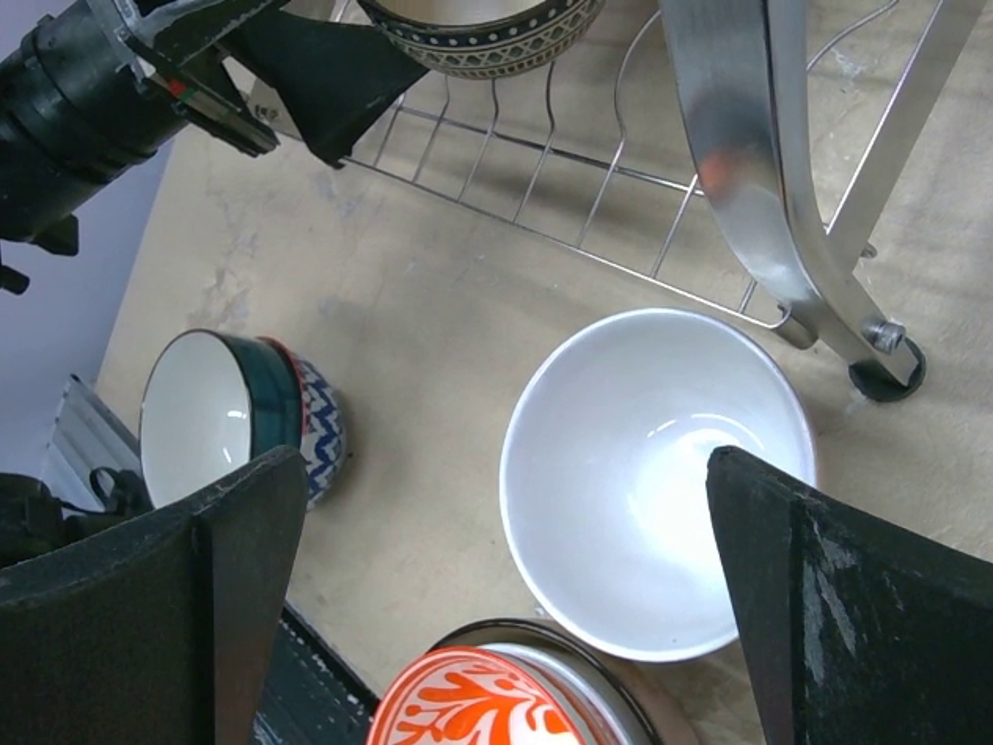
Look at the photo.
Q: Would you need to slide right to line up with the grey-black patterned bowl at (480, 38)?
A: no
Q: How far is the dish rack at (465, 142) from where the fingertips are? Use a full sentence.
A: From the end effector fingertips to the dish rack it is 29 centimetres.
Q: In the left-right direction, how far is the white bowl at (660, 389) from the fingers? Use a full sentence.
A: The lateral move that lines the hand up with the white bowl at (660, 389) is 6 centimetres right.
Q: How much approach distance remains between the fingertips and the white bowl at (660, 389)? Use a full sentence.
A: The white bowl at (660, 389) lies ahead of the gripper tips, along the gripper axis, by 8 centimetres.
